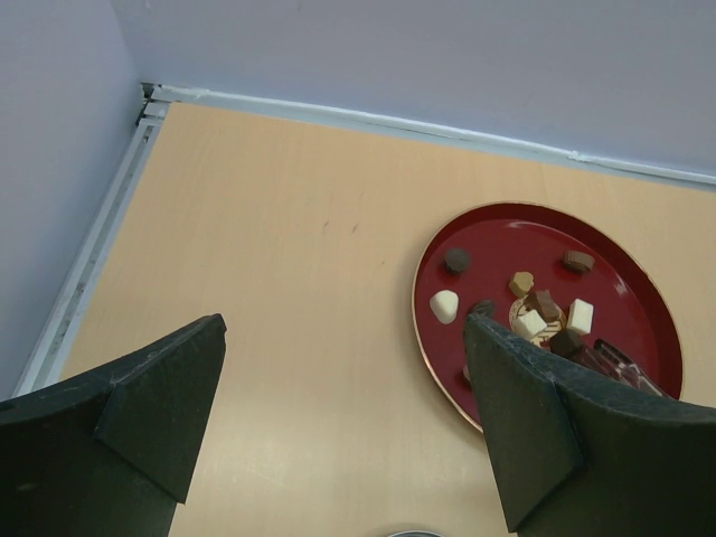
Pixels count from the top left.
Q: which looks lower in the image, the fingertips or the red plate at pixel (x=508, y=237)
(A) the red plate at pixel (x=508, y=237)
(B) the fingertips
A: (B)
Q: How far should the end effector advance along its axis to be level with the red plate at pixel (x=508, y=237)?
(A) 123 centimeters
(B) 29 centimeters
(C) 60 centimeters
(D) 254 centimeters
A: (B)
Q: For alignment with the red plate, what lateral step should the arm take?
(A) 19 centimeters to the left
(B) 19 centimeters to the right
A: (B)
